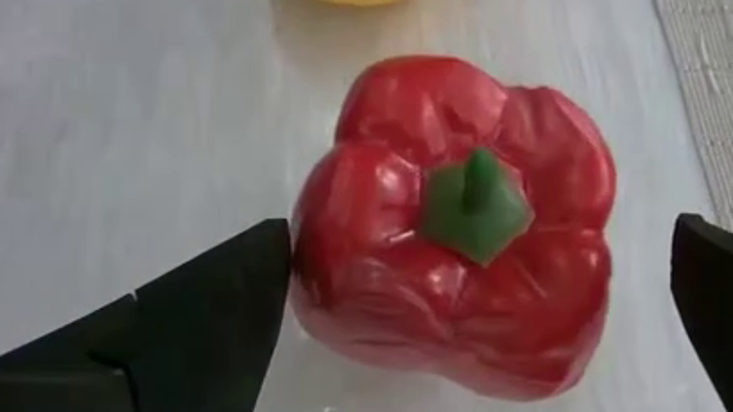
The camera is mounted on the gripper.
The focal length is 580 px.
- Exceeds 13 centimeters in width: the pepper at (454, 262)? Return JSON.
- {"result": false}
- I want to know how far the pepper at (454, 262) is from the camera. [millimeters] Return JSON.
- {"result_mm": 102}
